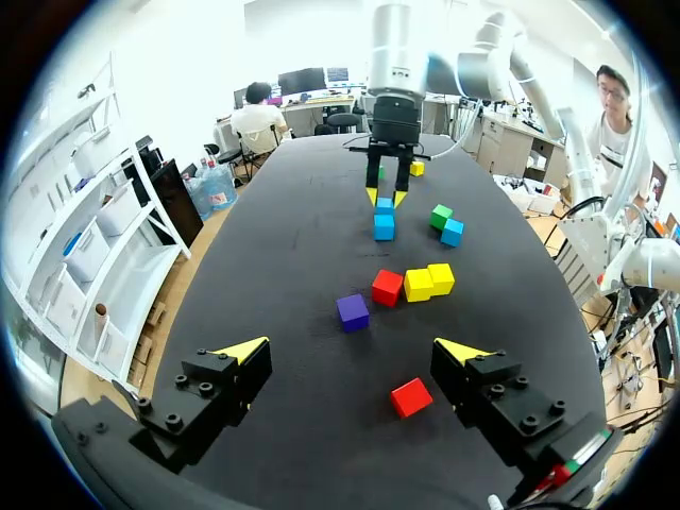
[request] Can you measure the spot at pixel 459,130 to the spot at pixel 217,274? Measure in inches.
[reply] 112.1
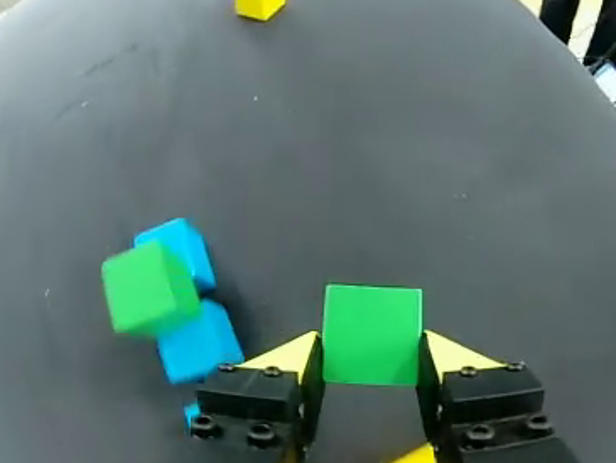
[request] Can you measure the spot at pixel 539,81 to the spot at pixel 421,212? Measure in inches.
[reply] 6.2
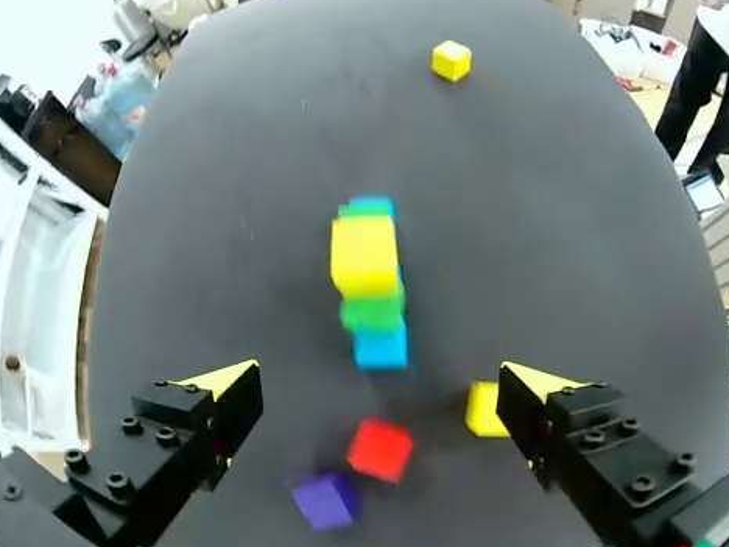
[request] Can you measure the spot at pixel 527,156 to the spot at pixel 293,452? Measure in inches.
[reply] 12.5
